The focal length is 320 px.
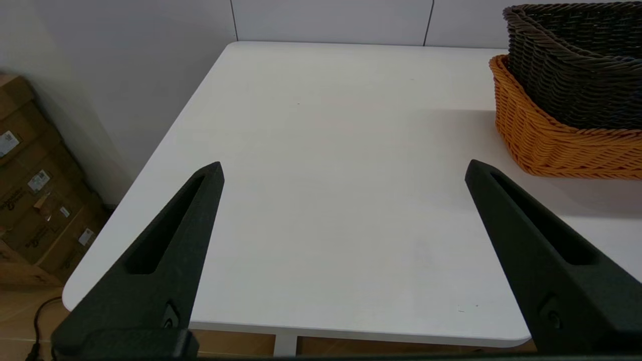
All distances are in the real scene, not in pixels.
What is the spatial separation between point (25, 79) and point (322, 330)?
1017 millimetres

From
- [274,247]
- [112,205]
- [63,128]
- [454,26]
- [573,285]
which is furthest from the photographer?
[112,205]

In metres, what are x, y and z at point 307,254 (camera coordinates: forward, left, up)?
(0.318, 0.018, -0.068)

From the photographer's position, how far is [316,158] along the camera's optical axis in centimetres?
42.1

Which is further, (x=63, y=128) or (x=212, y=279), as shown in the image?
(x=63, y=128)

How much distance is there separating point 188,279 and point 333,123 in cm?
41.3

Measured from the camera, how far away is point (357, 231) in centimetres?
33.9

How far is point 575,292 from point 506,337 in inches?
9.50

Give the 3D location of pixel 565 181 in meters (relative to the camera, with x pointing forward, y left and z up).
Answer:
(0.401, -0.299, 0.005)

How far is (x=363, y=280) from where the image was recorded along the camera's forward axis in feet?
0.982

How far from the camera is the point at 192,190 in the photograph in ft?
0.327

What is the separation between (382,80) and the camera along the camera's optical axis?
1.890 ft

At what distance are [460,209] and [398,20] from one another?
0.461m

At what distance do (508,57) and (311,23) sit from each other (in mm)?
387

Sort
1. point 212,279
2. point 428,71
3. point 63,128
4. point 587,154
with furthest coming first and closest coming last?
1. point 63,128
2. point 428,71
3. point 587,154
4. point 212,279

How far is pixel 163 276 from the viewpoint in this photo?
0.238 ft

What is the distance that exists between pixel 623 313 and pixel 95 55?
3.114ft

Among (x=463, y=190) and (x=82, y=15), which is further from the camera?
(x=82, y=15)

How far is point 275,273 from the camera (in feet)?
0.993

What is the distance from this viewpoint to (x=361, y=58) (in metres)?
0.637

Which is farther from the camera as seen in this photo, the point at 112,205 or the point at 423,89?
the point at 112,205

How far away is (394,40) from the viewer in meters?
0.681

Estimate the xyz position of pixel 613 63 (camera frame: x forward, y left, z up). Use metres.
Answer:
(0.304, -0.272, 0.115)
